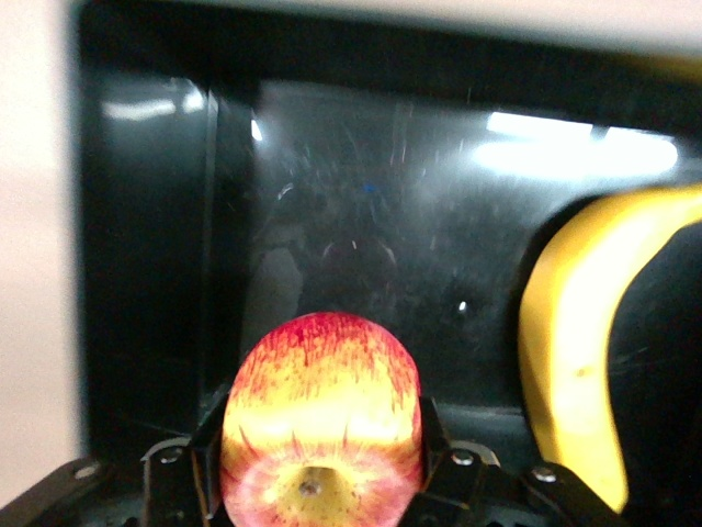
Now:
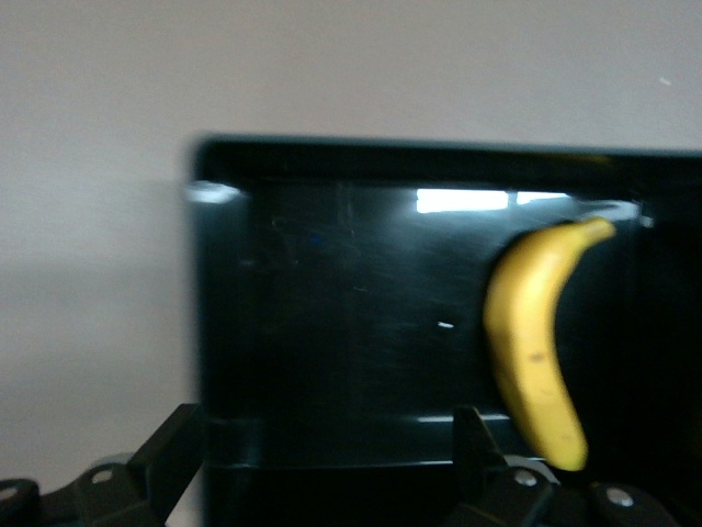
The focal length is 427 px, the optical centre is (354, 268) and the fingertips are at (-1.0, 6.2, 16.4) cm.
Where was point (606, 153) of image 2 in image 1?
out of view
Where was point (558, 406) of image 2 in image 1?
[599, 441]
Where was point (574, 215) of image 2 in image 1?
[674, 180]
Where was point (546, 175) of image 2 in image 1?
[650, 106]
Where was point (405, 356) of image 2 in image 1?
[402, 339]
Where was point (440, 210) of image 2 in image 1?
[481, 148]
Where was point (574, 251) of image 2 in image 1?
[661, 229]
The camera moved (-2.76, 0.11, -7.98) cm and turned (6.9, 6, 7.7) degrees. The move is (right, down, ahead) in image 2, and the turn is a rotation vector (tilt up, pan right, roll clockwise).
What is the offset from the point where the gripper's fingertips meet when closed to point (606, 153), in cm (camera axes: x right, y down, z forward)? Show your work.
Same point in image 1: out of view, so can't triangulate
Depth by eye ≈ 22.0 cm
Right of the camera = (x - centre x) · depth / focal length = (606 - 354) · 22.0 / 427 = 13.0 cm
Down from the camera = (y - centre y) · depth / focal length = (153 - 268) · 22.0 / 427 = -5.9 cm
From the fingertips = (right, down, depth) - fingertips = (13.0, -5.9, 22.0) - (-1.0, 6.2, 16.4) = (14.0, -12.1, 5.6) cm
Between the fingers? no
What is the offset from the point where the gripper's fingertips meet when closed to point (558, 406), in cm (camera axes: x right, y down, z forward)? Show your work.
Same point in image 1: (599, 441)
Lens distortion: small
Corrected for the turn = (599, 441) rotated by (-6.9, -6, -7.7) degrees = (577, 460)
Shift in y = 460 - 406 = 54 px
Pixels from centre = 460 - 268 = 192 px
Depth = (focal length · move down - pixels from centre · move ahead) / shift = (427 · 0.11 - 192 · (-7.98)) / 54 = (46.97 - (-1532.16)) / 54 = 1579.13 / 54 = 29.2 cm
Right of the camera ≈ 14.2 cm
Down from the camera ≈ 9.6 cm
From the fingertips = (right, down, depth) - fingertips = (14.2, 9.6, 29.2) - (-1.0, 6.2, 16.4) = (15.2, 3.4, 12.8) cm
Between the fingers? no
